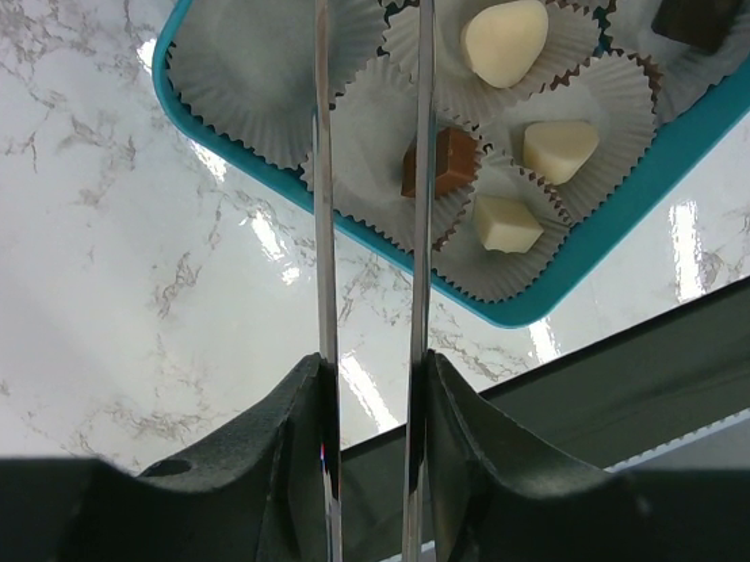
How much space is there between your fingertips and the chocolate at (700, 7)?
7.9 inches
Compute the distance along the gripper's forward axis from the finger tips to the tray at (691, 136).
4.3 inches
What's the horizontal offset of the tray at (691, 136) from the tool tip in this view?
right 5.1 inches
